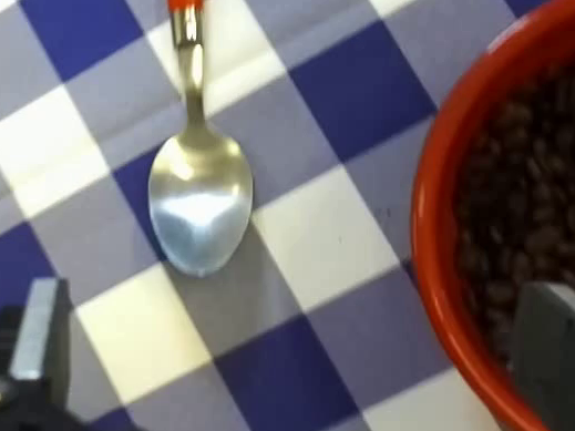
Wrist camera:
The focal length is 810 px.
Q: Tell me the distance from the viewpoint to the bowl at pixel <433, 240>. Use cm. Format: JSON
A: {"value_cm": 26.3}
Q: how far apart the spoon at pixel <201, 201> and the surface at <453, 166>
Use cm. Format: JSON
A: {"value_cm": 9.4}
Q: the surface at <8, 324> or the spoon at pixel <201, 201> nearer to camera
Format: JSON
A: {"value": "surface at <8, 324>"}
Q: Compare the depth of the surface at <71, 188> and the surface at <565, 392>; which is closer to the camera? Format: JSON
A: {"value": "surface at <565, 392>"}
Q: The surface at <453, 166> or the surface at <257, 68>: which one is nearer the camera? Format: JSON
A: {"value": "surface at <453, 166>"}
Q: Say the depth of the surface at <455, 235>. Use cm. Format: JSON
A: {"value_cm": 29.7}
